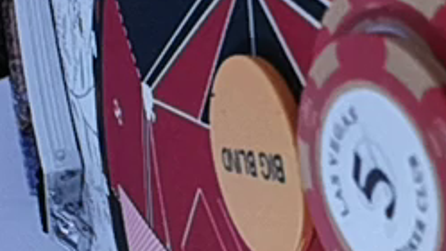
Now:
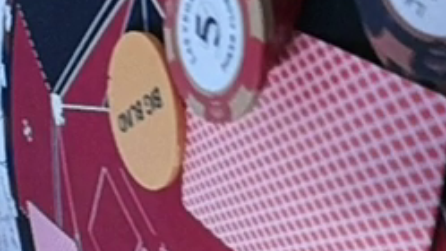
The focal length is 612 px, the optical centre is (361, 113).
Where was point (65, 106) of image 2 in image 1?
[156, 102]
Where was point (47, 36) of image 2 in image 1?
[137, 15]
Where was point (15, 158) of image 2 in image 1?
[106, 136]
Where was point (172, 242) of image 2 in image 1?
out of view
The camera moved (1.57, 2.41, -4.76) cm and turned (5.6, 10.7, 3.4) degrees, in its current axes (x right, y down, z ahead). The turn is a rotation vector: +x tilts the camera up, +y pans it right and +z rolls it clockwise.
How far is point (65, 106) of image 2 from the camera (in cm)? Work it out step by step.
Match in image 1: (156, 102)
Lens distortion: too large to triangulate
Depth by eye ≈ 24.2 cm
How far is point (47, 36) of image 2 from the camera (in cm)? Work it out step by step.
Match in image 1: (137, 15)
Lens distortion: too large to triangulate
Depth by eye ≈ 24.9 cm
